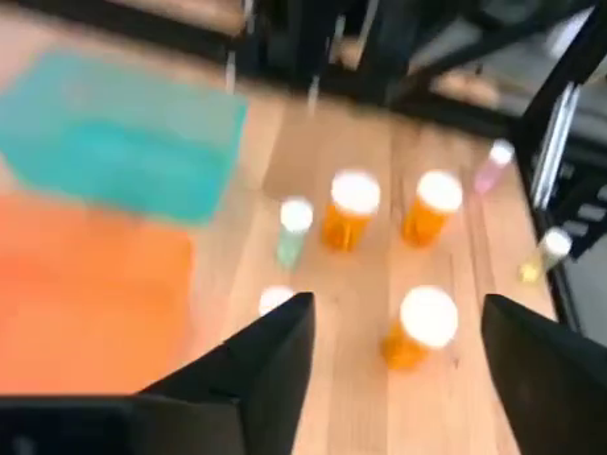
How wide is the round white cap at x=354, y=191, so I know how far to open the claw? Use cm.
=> 4.4 centimetres.
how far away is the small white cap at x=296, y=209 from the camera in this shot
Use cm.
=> 36.3 centimetres.
